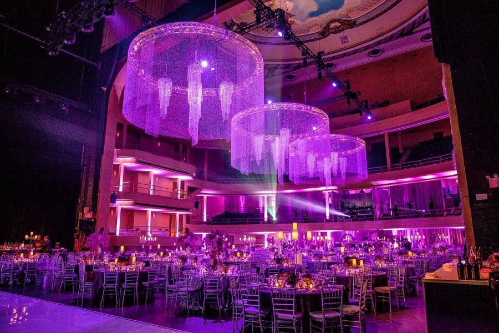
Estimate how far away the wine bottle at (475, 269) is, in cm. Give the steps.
Edge pixels: (474, 261), (476, 280)
Physical size ≈ 19.7 cm
Size in the image = √((476 - 474)² + (280 - 261)²) = 19 px
Focal length ≈ 330 px
Distance = focal length · physical size / size in the image = 330 · 19.7 / 19 = 342.2 cm
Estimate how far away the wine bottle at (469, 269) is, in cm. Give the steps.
Edge pixels: (466, 255), (469, 279)
Physical size ≈ 26.2 cm
Size in the image = √((469 - 466)² + (279 - 255)²) = 24 px
Distance = focal length · physical size / size in the image = 330 · 26.2 / 24 = 360.2 cm
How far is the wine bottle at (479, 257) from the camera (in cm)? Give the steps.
Edge pixels: (478, 247), (480, 269)
Physical size ≈ 27.4 cm
Size in the image = √((480 - 478)² + (269 - 247)²) = 22 px
Distance = focal length · physical size / size in the image = 330 · 27.4 / 22 = 411.0 cm
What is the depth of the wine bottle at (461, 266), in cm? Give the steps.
Edge pixels: (459, 256), (461, 279)
Physical size ≈ 25.4 cm
Size in the image = √((461 - 459)² + (279 - 256)²) = 23 px
Distance = focal length · physical size / size in the image = 330 · 25.4 / 23 = 364.4 cm
